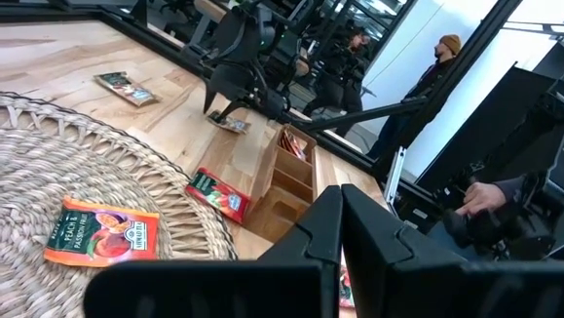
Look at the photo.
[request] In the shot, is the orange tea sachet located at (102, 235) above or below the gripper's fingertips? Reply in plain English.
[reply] The orange tea sachet located at (102, 235) appears below the gripper's fingertips in the shot.
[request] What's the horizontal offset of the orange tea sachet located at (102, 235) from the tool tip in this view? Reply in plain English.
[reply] The left/right displacement of the orange tea sachet located at (102, 235) relative to the tool tip is 0.178m left.
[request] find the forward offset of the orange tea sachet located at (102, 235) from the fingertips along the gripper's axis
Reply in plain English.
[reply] The gripper's remaining advance to be level with the orange tea sachet located at (102, 235) is 0.111m.
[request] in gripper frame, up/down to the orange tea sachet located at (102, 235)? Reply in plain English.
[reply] Aligning the fingers with the orange tea sachet located at (102, 235), as seen in the wrist camera, takes a vertical move of 0.096m down.
